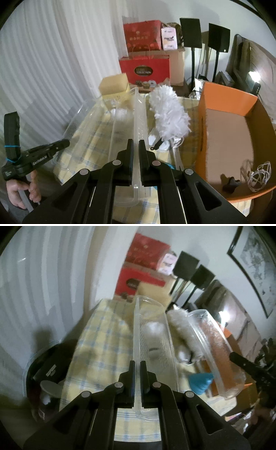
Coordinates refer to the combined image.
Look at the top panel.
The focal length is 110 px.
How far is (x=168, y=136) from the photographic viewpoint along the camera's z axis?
0.203 m

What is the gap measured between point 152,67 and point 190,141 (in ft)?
1.578

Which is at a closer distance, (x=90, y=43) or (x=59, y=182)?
(x=59, y=182)

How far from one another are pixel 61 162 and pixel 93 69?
0.379 metres

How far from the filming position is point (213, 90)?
0.247 m

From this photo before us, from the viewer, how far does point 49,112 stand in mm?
373

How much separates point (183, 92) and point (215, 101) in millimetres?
405

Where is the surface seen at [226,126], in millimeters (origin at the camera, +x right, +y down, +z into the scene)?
(277, 34, 235)

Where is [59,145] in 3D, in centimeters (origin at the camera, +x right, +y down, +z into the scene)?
(-15.0, 6.1, 16.7)

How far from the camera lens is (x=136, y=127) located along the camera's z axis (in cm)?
13.7

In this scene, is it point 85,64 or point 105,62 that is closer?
point 85,64

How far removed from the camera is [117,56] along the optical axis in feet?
1.635

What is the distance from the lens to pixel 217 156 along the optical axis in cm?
18.9

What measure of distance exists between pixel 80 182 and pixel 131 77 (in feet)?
2.231

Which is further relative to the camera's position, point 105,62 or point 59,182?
point 105,62

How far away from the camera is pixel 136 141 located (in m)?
0.122

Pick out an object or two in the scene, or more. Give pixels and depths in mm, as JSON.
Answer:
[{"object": "feather duster", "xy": [169, 112], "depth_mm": 221}, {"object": "orange box", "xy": [224, 103], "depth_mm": 253}]

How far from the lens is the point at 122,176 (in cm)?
6.8
